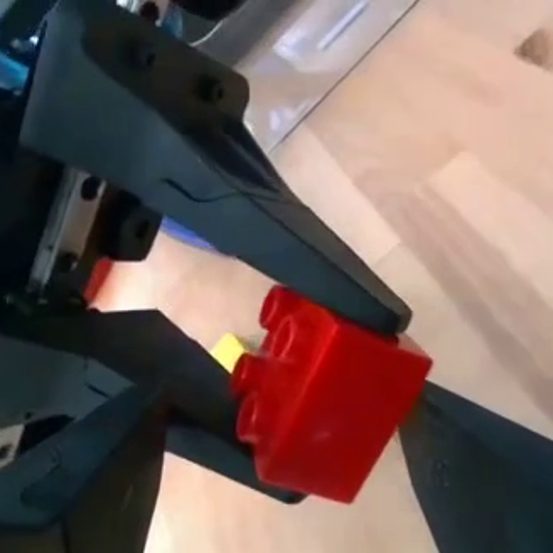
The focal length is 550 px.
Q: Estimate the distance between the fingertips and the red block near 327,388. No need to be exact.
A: 0.02 m.
